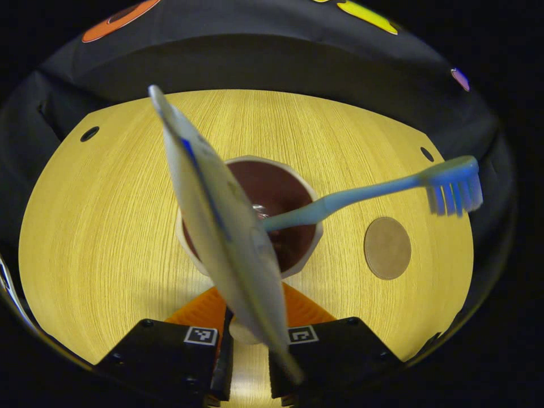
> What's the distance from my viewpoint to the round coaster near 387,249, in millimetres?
199 millimetres
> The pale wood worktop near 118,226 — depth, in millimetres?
153 millimetres
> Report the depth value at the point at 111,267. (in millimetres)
130 millimetres
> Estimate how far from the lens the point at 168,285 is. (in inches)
5.5 inches
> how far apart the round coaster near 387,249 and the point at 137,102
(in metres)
0.568 metres
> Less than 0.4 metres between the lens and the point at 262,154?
yes
